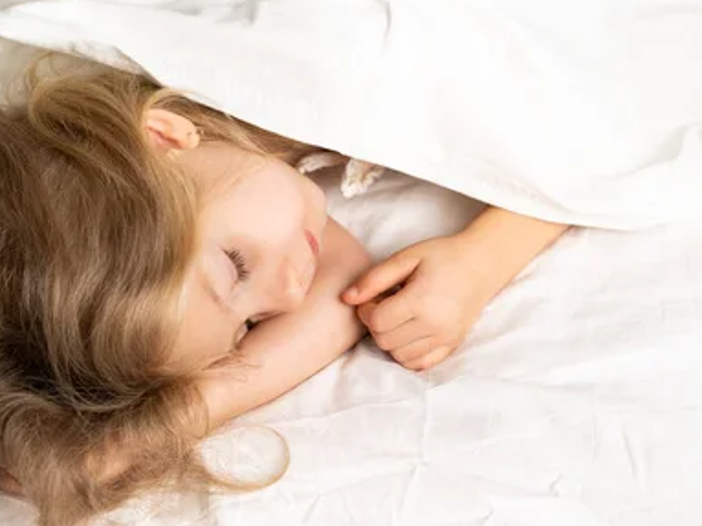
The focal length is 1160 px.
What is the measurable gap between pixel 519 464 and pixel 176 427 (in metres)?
0.24

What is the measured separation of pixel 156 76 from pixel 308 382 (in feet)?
0.88

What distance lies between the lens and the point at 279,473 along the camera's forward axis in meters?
0.80

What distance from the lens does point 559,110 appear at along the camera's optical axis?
0.96 meters

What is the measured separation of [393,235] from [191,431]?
0.27m

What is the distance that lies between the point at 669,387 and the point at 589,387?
0.18 ft

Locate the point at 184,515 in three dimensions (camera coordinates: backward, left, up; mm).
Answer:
(-790, 113, -171)

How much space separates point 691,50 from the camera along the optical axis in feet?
3.35

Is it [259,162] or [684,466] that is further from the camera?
[259,162]

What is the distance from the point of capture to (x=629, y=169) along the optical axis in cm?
96

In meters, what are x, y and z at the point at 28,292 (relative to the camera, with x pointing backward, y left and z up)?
(-0.80, 0.22, -0.02)

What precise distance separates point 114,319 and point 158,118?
193 millimetres

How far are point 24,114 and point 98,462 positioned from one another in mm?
288

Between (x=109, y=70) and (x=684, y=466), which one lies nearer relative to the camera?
(x=684, y=466)

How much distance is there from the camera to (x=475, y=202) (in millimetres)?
1029

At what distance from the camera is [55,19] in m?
0.90

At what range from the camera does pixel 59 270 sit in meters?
0.80

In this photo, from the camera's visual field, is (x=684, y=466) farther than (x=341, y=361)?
No

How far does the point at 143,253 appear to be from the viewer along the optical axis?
32.1 inches

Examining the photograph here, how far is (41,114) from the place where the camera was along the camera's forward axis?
906 millimetres

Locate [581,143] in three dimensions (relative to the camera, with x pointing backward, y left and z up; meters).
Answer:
(-0.97, -0.19, 0.10)
